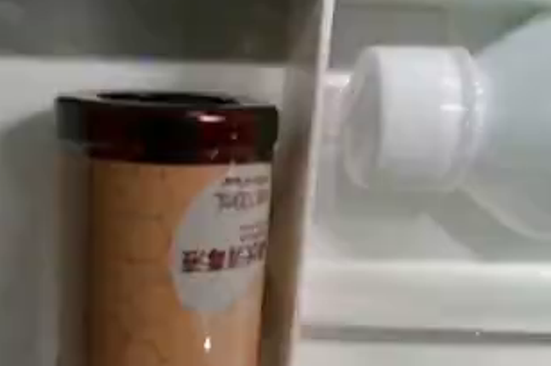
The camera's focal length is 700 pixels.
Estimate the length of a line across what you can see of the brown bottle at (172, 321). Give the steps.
Actual size ≈ 4.1 cm
Opposite edges: (59, 321), (258, 321)
Apparent size = 258 - 59 = 199 px
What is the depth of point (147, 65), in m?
0.155
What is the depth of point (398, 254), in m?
0.172
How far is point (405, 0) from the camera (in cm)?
13.1
